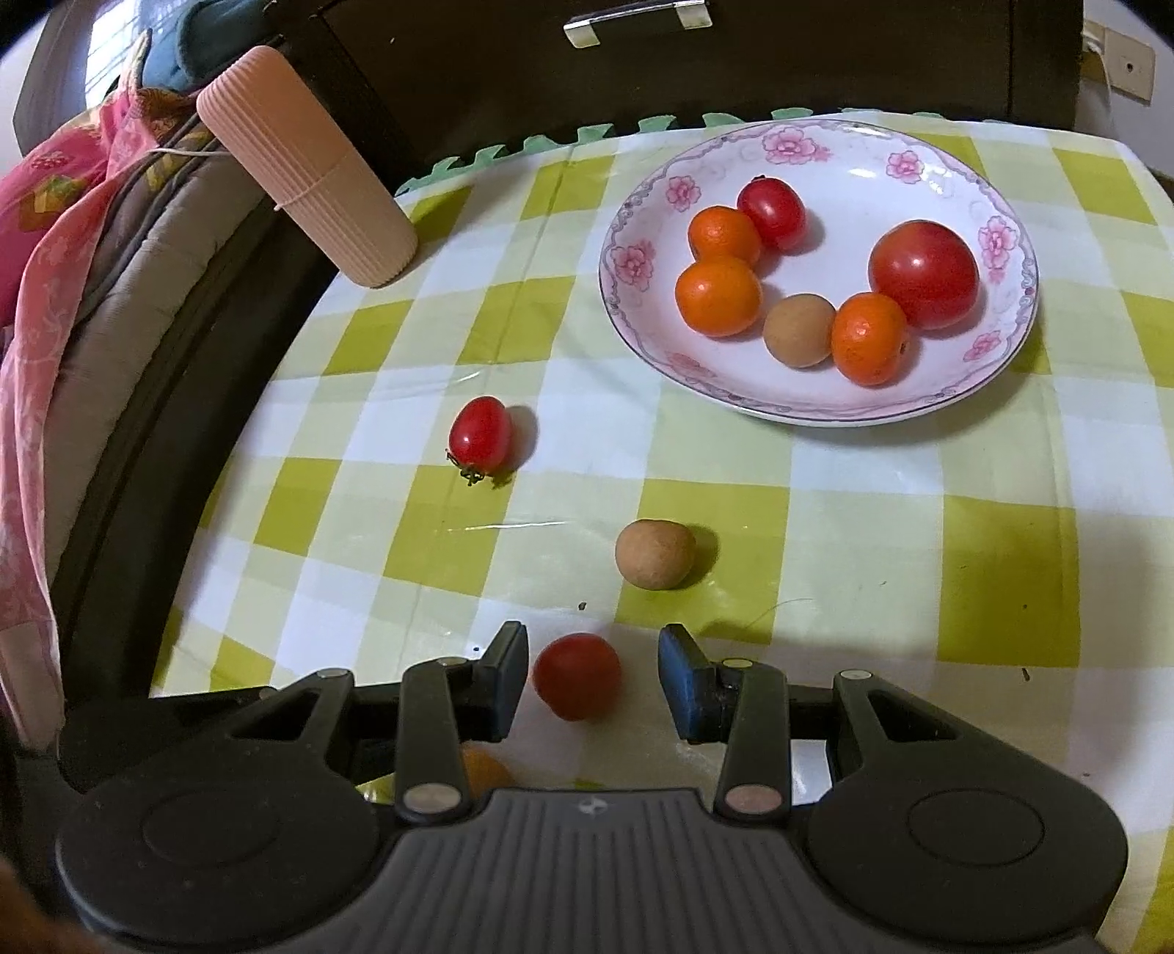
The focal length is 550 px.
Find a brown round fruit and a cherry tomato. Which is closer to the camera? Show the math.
Brown round fruit: pixel (654, 553), depth: about 17.6 cm
Cherry tomato: pixel (481, 434), depth: about 22.1 cm
Depths: 17.6 < 22.1
Closer to the camera: brown round fruit
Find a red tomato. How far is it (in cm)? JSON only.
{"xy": [577, 676], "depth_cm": 15.7}
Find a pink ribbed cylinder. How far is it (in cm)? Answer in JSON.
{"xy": [308, 169], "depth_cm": 23.9}
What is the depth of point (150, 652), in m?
0.275
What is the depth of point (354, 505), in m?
0.260
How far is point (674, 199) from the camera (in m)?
0.234
